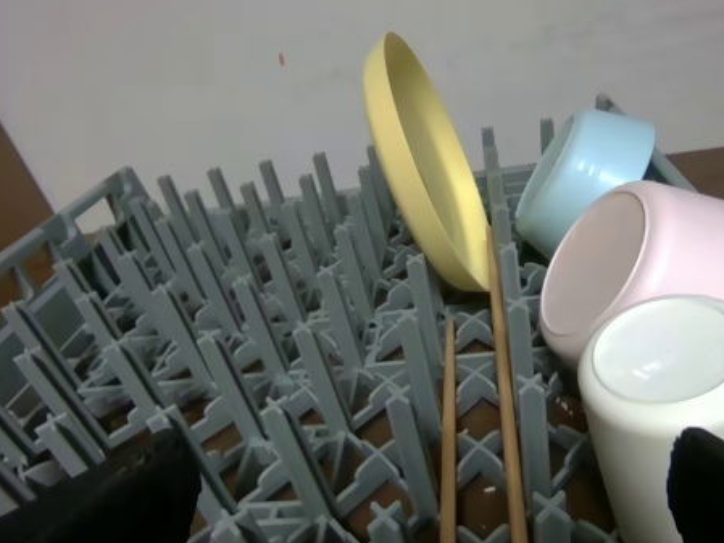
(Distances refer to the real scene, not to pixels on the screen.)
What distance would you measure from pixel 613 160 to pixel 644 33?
285 mm

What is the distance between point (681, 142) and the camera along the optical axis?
53.9cm

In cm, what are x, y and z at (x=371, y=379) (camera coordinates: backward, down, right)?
(-33.5, 6.9, 0.7)

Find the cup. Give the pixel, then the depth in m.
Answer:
(697, 392), 0.129 m

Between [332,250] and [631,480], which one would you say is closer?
[631,480]

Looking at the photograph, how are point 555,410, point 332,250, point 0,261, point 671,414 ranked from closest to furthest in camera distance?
point 671,414
point 555,410
point 0,261
point 332,250

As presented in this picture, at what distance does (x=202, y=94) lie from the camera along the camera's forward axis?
1.967ft

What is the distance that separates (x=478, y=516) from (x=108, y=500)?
0.212 meters

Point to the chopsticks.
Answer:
(505, 403)

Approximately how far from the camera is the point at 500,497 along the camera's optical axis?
0.831 ft

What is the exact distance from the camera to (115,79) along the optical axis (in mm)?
607

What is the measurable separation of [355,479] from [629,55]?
0.487m

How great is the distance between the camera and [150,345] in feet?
1.387

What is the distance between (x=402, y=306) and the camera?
399 mm

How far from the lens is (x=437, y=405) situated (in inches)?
11.32

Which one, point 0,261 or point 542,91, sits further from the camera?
point 542,91

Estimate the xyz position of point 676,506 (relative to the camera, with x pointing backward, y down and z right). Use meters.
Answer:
(-0.087, 0.042, 0.056)

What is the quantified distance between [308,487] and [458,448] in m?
0.078

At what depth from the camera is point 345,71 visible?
1.840 ft
